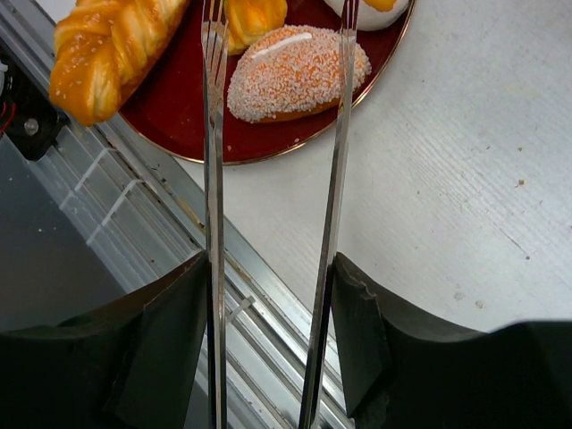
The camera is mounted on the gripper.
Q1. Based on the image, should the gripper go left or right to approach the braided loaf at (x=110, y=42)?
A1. Left

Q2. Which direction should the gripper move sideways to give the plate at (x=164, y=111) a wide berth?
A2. Right

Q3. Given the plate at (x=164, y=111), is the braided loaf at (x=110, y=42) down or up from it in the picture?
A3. Up

